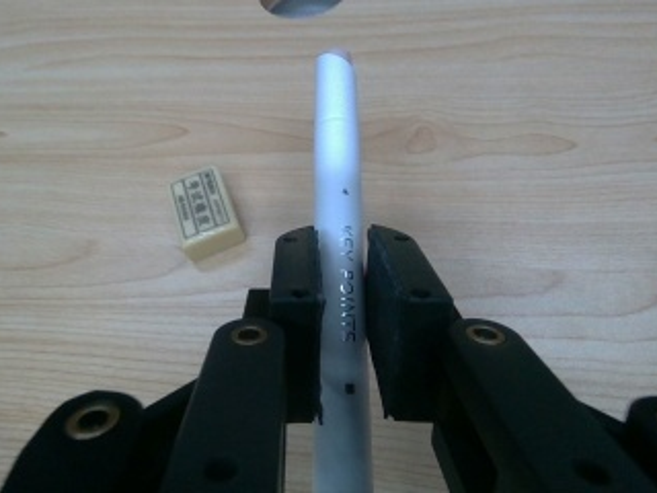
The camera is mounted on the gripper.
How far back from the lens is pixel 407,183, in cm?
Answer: Approx. 17.8 cm
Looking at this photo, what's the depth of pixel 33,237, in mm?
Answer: Approx. 180 mm
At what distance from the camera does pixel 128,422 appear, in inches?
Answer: Approx. 2.2 in
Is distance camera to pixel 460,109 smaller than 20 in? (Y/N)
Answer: Y
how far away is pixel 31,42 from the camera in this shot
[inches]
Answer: Approx. 9.7 in
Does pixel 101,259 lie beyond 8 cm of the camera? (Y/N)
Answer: Y
